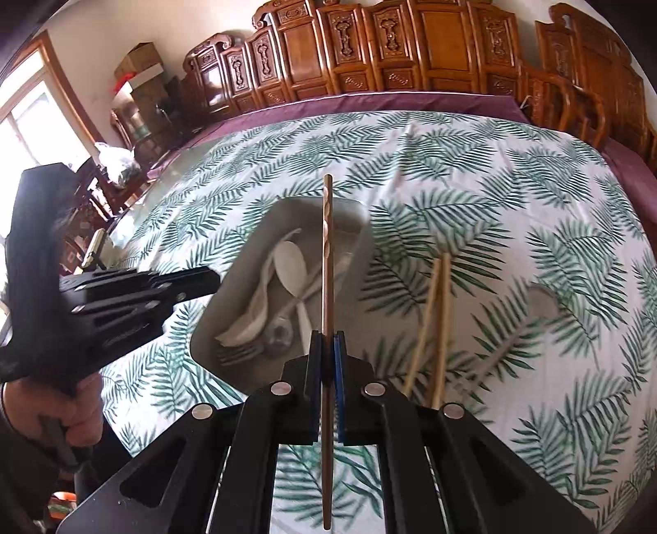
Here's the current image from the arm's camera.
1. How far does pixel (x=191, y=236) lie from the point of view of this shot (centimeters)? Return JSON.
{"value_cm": 40}
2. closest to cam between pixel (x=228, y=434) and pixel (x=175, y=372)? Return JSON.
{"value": "pixel (x=228, y=434)"}
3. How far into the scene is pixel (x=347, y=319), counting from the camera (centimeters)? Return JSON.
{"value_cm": 23}
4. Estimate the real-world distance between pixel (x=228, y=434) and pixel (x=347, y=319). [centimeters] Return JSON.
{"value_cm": 17}
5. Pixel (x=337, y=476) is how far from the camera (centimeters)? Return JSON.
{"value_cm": 16}
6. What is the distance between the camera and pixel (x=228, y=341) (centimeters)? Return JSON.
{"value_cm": 23}
